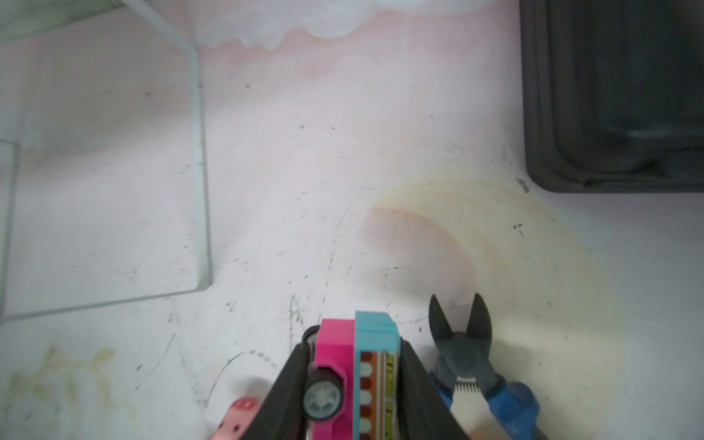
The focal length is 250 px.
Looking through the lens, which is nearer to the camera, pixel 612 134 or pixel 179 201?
pixel 612 134

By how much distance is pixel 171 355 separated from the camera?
191 millimetres

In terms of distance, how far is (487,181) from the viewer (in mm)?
141

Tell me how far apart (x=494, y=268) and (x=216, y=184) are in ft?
0.669

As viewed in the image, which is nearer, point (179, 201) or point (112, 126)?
point (179, 201)

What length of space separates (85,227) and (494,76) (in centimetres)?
36.9

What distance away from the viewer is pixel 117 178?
0.237 m

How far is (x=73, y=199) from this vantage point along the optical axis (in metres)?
0.253

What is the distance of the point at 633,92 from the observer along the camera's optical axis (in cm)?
7.6

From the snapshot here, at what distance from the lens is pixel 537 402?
0.349 ft

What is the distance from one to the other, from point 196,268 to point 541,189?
0.780 ft

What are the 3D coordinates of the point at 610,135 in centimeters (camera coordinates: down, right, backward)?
(-2.5, 8.8, -8.2)

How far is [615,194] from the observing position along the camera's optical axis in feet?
0.404

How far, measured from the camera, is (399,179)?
0.514ft

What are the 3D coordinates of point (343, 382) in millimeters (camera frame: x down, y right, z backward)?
(46, -1, -73)

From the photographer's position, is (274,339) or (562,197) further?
(274,339)

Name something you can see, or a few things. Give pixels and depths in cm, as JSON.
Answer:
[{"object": "black case", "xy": [609, 95], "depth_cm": 8.0}]

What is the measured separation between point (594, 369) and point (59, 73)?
1.774ft
